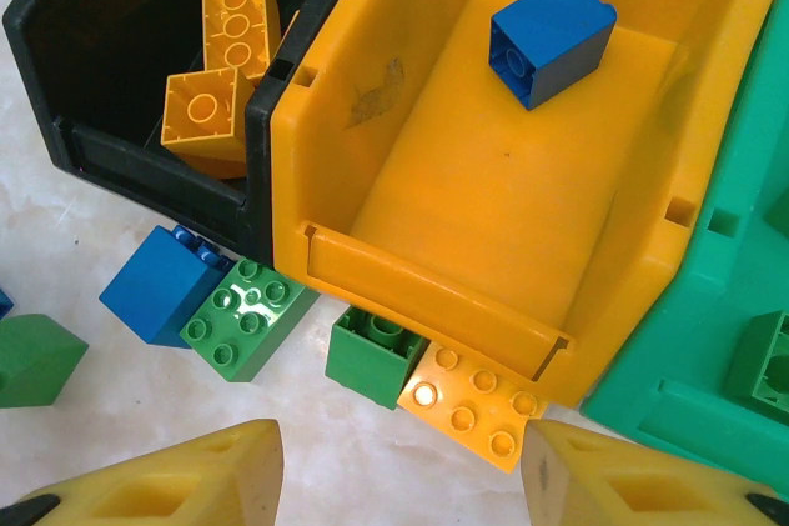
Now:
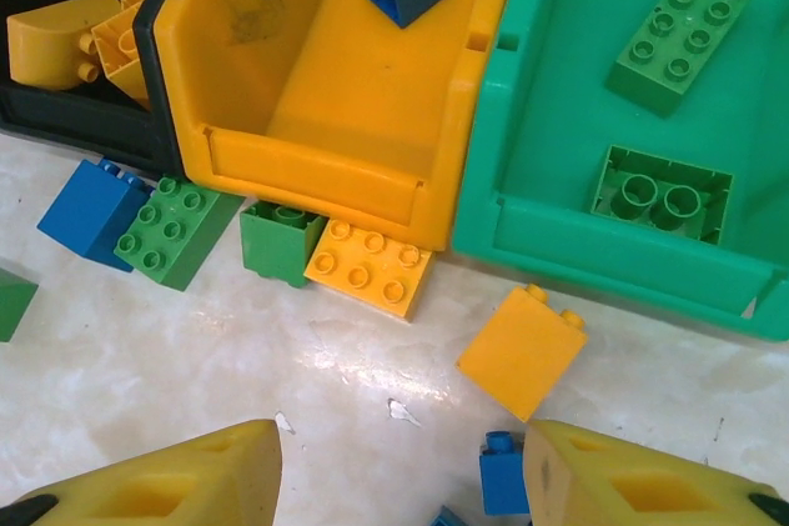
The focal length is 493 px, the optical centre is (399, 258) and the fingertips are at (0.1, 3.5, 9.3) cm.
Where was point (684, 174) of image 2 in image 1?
out of view
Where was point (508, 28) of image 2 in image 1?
[726, 203]
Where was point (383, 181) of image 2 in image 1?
[515, 327]
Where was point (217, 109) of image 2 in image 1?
[321, 198]
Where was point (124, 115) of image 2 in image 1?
[211, 189]
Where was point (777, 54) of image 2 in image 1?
out of view
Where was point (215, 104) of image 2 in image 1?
[320, 194]
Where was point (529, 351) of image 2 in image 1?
out of view
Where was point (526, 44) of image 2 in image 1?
[745, 229]
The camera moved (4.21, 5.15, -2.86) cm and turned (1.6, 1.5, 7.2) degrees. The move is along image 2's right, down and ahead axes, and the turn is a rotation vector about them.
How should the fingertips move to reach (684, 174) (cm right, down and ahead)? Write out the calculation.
In image 1: out of view, so can't triangulate
Depth by eye ≈ 19.3 cm
Right of the camera ≈ 11.3 cm
Down from the camera ≈ -3.4 cm
Offset = (right, down, depth) - fingertips = (11.3, -3.4, 19.3) - (0.1, 3.5, 9.3) = (11.2, -6.9, 10.0) cm
Between the fingers? no
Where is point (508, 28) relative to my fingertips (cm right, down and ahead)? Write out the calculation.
In image 1: (726, 203)
Lens distortion: small
With the camera's turn undone = (726, 203) rotated by (-1.6, -1.5, -7.2) degrees = (698, 179)
Shift in x = 698 - 508 = 190 px
Pixels from centre = 698 - 399 = 299 px
Depth = (focal length * move right - pixels from centre * move ahead) / shift = (493 * 4.21 - 299 * (-2.86)) / 190 = (2075.53 - (-855.14)) / 190 = 2930.67 / 190 = 15.4 cm
Right of the camera = (x - centre x) * depth / focal length = (508 - 399) * 15.4 / 493 = 3.4 cm
Down from the camera = (y - centre y) * depth / focal length = (28 - 258) * 15.4 / 493 = -7.2 cm
Offset = (right, down, depth) - fingertips = (3.4, -7.2, 15.4) - (0.1, 3.5, 9.3) = (3.3, -10.7, 6.1) cm
Between the fingers? no
